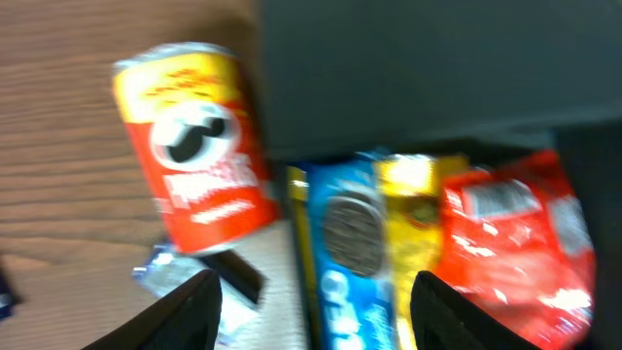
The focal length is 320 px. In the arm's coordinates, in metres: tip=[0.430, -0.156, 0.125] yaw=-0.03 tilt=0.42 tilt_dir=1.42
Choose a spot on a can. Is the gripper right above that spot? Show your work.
Can: pixel (187, 116)
Where the gripper would land: (303, 230)
Offset right in the image ~ -0.058 m
Offset up in the image ~ 0.059 m
Image right, in the arm's axes = (cos(yaw), sin(yaw)) = (cos(-0.03), sin(-0.03)) = (1.000, -0.030)
Image up, in the arm's axes = (-sin(yaw), cos(yaw)) = (0.030, 1.000)
Move = offset right * image right + offset up * image up = -0.058 * (1.000, -0.030) + 0.059 * (0.030, 1.000) = (-0.056, 0.061) m
Goal = tip + move = (0.430, -0.156) + (-0.056, 0.061) = (0.374, -0.095) m
Distance to move = sqrt((-0.056)**2 + 0.061**2) = 0.083 m
Lined up (within 0.02 m)? 0.083 >= 0.02, so no
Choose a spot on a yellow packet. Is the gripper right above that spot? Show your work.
Yellow packet: pixel (411, 173)
Where the gripper would land: (303, 230)
Offset right in the image ~ 0.070 m
Offset up in the image ~ 0.030 m
Image right, in the arm's axes = (cos(yaw), sin(yaw)) = (cos(-0.03), sin(-0.03)) = (1.000, -0.030)
Image up, in the arm's axes = (-sin(yaw), cos(yaw)) = (0.030, 1.000)
Move = offset right * image right + offset up * image up = 0.070 * (1.000, -0.030) + 0.030 * (0.030, 1.000) = (0.071, 0.028) m
Goal = tip + move = (0.430, -0.156) + (0.071, 0.028) = (0.501, -0.128) m
Distance to move = sqrt(0.071**2 + 0.028**2) = 0.076 m
Lined up (within 0.02 m)? 0.076 >= 0.02, so no
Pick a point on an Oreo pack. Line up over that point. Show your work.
Oreo pack: pixel (335, 198)
Where the gripper would land: (303, 230)
Offset right in the image ~ 0.016 m
Offset up in the image ~ 0.018 m
Image right, in the arm's axes = (cos(yaw), sin(yaw)) = (cos(-0.03), sin(-0.03)) = (1.000, -0.030)
Image up, in the arm's axes = (-sin(yaw), cos(yaw)) = (0.030, 1.000)
Move = offset right * image right + offset up * image up = 0.016 * (1.000, -0.030) + 0.018 * (0.030, 1.000) = (0.017, 0.018) m
Goal = tip + move = (0.430, -0.156) + (0.017, 0.018) = (0.447, -0.138) m
Distance to move = sqrt(0.017**2 + 0.018**2) = 0.025 m
Lined up before the move (within 0.02 m)? 0.025 >= 0.02, so no
